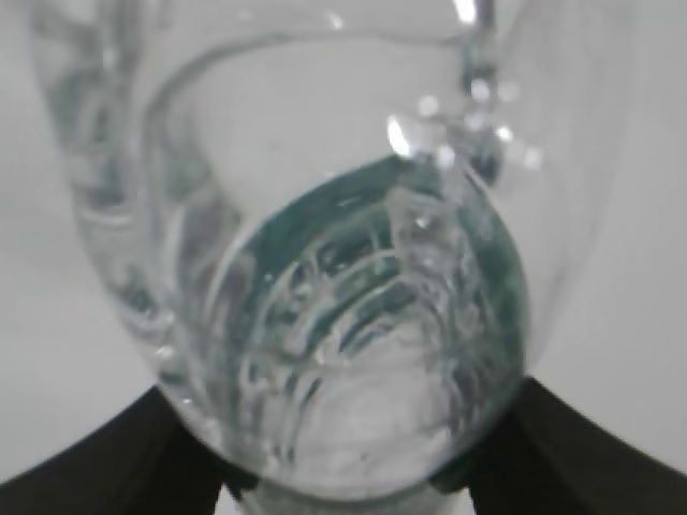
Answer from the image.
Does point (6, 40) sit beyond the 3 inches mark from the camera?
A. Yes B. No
A
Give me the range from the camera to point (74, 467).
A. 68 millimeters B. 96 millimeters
A
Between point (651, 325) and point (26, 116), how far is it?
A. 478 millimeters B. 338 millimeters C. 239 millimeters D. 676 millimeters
B
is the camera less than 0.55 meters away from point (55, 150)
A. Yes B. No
A
